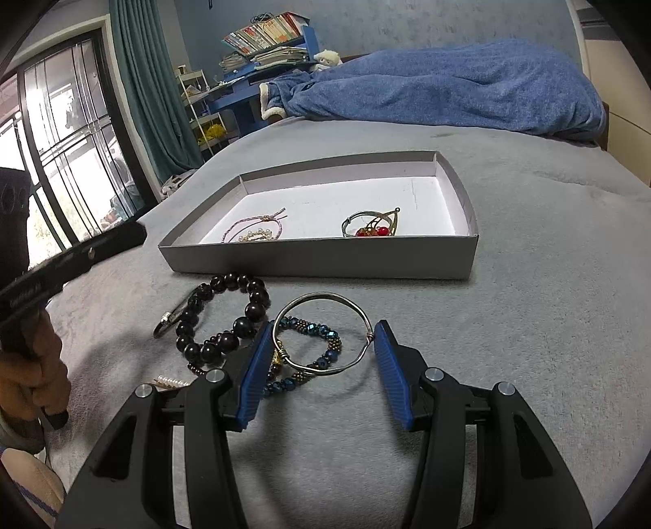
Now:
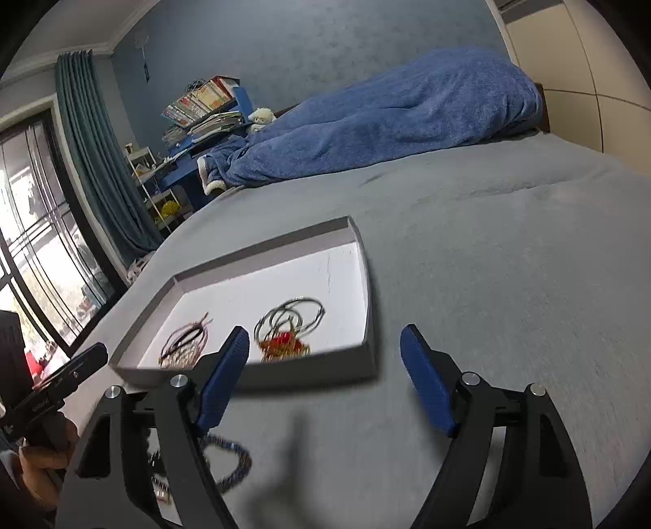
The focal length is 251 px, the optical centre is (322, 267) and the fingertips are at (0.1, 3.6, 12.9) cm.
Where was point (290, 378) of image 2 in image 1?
[389, 263]
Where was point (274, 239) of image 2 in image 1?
[356, 156]
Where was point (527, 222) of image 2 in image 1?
[582, 207]
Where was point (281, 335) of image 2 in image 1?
[378, 229]
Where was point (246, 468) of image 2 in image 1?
[334, 353]
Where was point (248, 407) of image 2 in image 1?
[338, 291]
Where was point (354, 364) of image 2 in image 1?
[455, 260]
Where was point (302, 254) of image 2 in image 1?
[383, 176]
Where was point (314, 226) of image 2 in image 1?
[398, 153]
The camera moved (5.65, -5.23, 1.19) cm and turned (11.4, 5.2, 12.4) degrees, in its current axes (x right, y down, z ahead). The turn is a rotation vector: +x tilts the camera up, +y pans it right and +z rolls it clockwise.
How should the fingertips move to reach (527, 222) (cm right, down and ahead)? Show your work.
Match in image 1: (582, 207)
Lens distortion: too large to triangulate
Estimated depth ≈ 21.6 cm
Right of the camera ≈ 24.0 cm
Down from the camera ≈ -5.2 cm
From the fingertips = (right, down, depth) - fingertips = (24.0, -5.2, 21.6) - (0.1, 3.6, 12.9) = (23.9, -8.8, 8.7) cm
Would the fingertips close on that exact spot? no
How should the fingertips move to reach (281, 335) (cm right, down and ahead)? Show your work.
Match in image 1: (378, 229)
Lens distortion: small
Without the rotation = (378, 229) rotated by (-11.4, -5.2, -12.4) degrees = (350, 271)
Parallax in x = 350 - 281 = 69 px
Pixels from centre = 350 - 322 = 28 px
Depth = (focal length · move right - pixels from centre · move ahead) / parallax = (251 · 5.65 - 28 · 1.19) / 69 = (1418.15 - 33.32) / 69 = 1384.83 / 69 = 20.1 cm
Right of the camera ≈ -3.4 cm
Down from the camera ≈ 5.7 cm
From the fingertips = (right, down, depth) - fingertips = (-3.4, 5.7, 20.1) - (0.1, 3.6, 12.9) = (-3.5, 2.1, 7.2) cm
Would the fingertips close on that exact spot? no
